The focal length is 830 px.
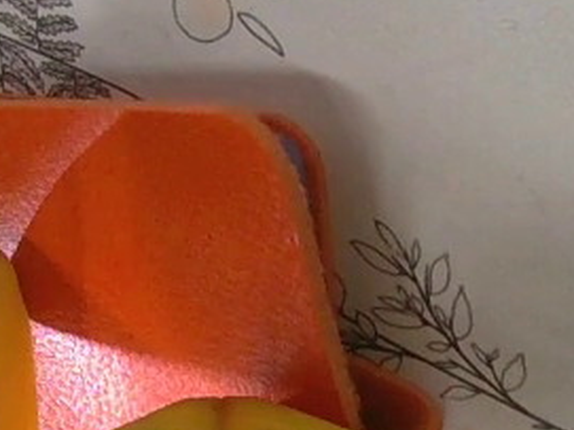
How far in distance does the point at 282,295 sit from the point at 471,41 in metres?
0.033

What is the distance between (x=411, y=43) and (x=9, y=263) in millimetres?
63

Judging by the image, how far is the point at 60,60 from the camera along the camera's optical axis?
0.111 m

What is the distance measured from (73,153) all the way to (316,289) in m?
0.034

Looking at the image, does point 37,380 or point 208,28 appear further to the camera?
point 37,380

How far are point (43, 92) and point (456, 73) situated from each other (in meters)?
0.061

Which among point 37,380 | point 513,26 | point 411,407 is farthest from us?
point 37,380

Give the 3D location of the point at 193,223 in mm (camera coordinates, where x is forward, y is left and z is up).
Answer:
(93, 11, -1)

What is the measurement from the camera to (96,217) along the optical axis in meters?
0.101

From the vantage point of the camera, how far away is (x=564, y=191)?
0.082 meters

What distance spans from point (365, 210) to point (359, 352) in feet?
0.062

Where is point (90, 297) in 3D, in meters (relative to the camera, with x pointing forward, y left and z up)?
(0.108, 0.026, -0.011)

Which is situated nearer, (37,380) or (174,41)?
(174,41)

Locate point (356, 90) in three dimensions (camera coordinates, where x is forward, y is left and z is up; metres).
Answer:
(0.089, -0.007, 0.013)

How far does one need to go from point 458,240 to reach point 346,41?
0.024 metres

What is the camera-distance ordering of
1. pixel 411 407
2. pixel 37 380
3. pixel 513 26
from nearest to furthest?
1. pixel 513 26
2. pixel 411 407
3. pixel 37 380

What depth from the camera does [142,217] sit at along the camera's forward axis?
0.318 ft

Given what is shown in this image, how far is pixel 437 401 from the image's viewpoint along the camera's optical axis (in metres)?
0.100

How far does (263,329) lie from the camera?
94mm

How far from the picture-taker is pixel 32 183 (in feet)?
0.347

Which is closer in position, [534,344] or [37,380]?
[534,344]

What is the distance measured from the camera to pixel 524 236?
0.086m

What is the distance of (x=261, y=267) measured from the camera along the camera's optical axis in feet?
0.296
